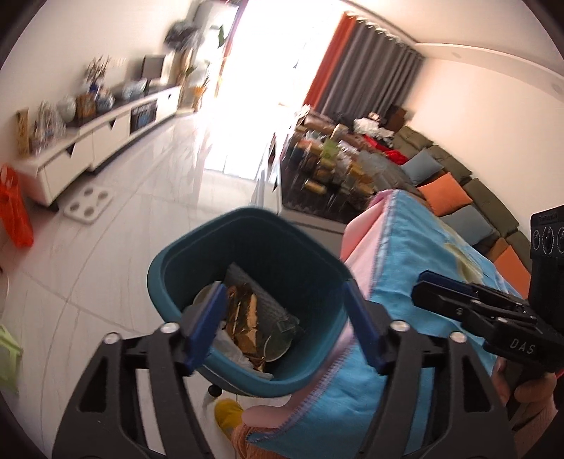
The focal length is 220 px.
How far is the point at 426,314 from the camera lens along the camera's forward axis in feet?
0.530

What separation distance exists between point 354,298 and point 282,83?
395.1cm

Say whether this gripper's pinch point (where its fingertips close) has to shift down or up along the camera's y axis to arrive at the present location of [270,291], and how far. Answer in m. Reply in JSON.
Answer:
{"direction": "down", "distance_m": 0.051}

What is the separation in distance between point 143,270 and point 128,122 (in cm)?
129.0

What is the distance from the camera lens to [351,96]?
291.2cm

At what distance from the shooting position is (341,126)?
1609 mm

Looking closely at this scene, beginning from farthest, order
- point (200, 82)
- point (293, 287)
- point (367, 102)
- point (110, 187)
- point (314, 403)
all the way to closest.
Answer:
point (367, 102) > point (200, 82) > point (110, 187) > point (293, 287) > point (314, 403)

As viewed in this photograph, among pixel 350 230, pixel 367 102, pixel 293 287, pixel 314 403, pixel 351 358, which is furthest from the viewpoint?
pixel 367 102

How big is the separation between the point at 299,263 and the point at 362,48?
12.117 feet

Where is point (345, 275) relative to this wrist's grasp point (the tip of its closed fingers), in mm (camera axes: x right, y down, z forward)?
(66, 19, 96)

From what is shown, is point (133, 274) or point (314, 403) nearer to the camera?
point (314, 403)

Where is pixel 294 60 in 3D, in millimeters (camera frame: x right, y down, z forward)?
(150, -2780, 2857)

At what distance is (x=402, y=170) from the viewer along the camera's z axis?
2.021 m

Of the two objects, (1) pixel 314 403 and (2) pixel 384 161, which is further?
(2) pixel 384 161

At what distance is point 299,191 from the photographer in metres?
0.920

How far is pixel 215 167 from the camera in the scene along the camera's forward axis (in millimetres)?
1618

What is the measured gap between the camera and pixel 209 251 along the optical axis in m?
0.244

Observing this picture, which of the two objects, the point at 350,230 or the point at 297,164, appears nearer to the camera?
the point at 350,230

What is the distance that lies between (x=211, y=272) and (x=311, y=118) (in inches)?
92.46

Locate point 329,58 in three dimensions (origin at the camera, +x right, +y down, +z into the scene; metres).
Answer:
(0.674, -2.563, 2.510)

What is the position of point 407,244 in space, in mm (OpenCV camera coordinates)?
(150, 22, 234)

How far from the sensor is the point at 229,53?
244.4 cm

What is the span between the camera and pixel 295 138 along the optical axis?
1.179 metres

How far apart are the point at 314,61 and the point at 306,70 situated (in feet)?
0.706

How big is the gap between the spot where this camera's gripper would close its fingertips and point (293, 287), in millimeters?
138

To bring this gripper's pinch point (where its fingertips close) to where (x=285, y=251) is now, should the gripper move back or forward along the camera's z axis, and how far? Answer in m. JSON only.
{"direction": "forward", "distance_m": 0.125}

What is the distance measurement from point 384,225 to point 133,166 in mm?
1666
